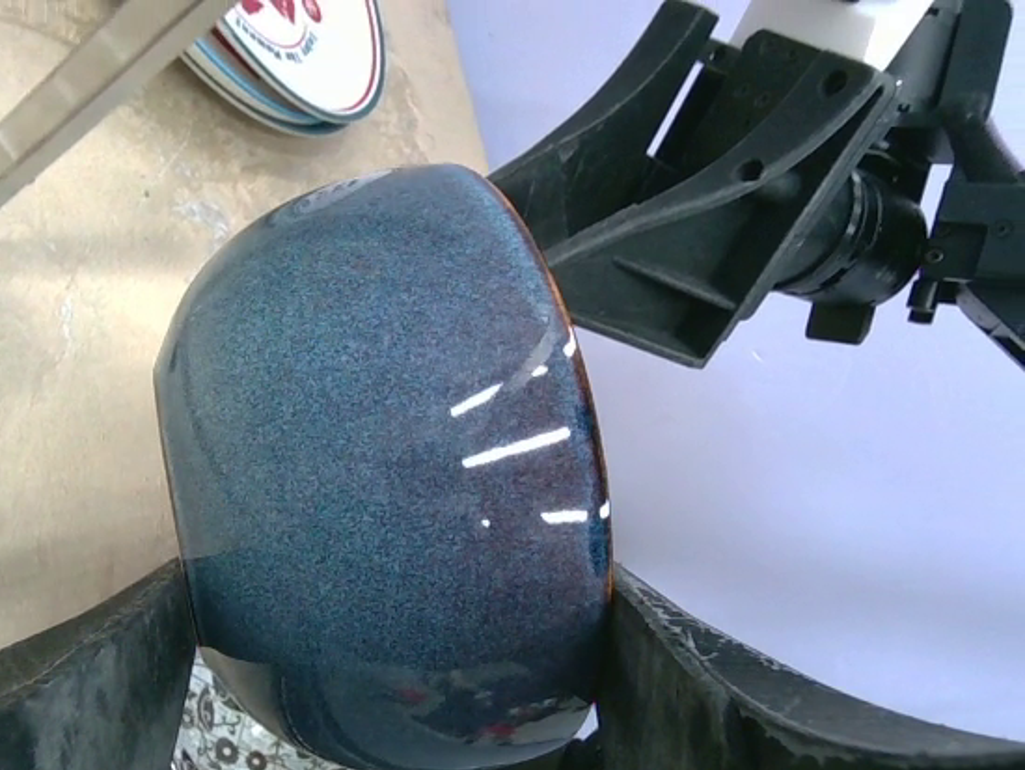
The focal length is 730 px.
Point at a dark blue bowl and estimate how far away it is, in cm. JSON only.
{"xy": [377, 414], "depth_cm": 10.7}
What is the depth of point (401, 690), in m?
0.111
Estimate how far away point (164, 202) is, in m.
0.335
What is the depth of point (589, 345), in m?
0.650
